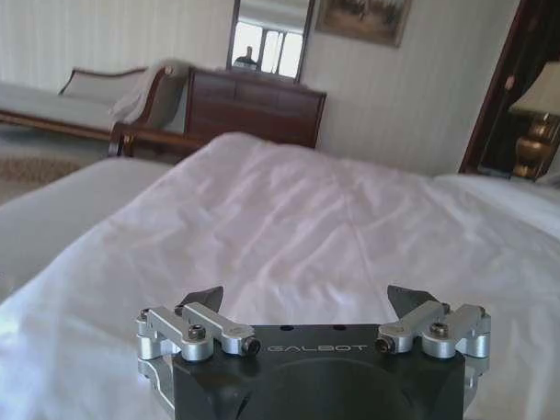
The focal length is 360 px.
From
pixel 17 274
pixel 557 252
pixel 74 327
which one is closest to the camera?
pixel 74 327

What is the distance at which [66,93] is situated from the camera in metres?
3.348

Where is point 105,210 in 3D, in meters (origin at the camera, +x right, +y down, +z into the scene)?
(-0.515, 0.003, 1.076)

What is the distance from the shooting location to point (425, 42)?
3278mm

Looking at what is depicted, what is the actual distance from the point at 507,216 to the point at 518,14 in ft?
9.418

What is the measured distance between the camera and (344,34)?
3260 mm

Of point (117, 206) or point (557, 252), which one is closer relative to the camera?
point (557, 252)

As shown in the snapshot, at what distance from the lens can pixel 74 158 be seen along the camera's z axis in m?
2.856

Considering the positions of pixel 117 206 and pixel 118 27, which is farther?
pixel 118 27

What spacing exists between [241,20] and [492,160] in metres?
2.687

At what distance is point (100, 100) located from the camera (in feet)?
10.907

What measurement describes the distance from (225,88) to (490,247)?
2.560m

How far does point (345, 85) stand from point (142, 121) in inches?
72.56

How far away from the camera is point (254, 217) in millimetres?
763

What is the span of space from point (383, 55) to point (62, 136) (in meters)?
3.052

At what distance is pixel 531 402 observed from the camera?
0.418 m

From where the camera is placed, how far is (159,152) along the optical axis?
129.87 inches

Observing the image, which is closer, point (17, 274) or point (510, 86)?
point (17, 274)

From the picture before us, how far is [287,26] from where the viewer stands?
10.596 ft

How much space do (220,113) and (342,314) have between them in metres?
2.784

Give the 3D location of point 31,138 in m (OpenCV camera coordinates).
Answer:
(-2.125, -0.614, 3.122)

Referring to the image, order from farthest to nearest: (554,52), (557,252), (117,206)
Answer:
(554,52) > (117,206) > (557,252)

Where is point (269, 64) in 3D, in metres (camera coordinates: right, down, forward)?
(-0.092, -1.337, 3.339)
